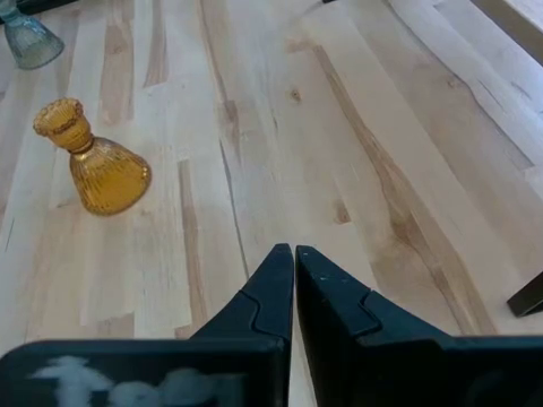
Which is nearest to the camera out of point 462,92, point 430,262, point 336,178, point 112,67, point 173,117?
point 430,262

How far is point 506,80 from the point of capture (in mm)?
332

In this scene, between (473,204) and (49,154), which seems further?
(49,154)

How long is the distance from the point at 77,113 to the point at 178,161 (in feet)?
0.321

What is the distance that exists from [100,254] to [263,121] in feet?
0.620

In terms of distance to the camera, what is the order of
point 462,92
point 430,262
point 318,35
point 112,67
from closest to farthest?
point 430,262 → point 462,92 → point 318,35 → point 112,67

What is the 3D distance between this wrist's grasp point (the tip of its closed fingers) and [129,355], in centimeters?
7.9

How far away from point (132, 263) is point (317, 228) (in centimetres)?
14.9

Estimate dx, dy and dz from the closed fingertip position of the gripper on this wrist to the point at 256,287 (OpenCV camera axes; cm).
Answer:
(-1.2, -0.1, -3.2)

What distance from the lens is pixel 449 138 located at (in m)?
0.308

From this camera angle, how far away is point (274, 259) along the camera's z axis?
0.309 feet

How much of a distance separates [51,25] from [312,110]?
0.461m

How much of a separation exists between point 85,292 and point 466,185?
1.004 ft

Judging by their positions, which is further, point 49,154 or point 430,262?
point 49,154

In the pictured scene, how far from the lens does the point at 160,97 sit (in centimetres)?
40.5

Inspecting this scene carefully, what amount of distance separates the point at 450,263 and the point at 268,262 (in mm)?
201

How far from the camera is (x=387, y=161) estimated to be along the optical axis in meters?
0.306

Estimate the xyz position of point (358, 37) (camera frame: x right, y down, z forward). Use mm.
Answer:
(94, -181, 403)

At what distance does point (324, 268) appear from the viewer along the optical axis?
0.088 meters

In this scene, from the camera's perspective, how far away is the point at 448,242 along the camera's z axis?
259mm

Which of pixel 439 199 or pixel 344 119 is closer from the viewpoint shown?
pixel 439 199

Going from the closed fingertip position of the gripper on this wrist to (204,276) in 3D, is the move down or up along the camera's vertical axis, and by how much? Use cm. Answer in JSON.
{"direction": "down", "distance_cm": 3.6}

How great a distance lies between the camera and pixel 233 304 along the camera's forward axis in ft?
0.231

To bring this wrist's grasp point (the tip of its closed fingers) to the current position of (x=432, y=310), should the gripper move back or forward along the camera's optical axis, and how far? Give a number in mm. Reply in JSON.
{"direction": "forward", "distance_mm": 127}

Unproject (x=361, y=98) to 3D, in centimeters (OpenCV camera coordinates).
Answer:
(8.5, -9.9, 35.1)

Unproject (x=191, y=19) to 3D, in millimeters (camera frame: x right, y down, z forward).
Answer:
(-106, -243, 485)

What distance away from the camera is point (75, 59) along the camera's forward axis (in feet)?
1.585
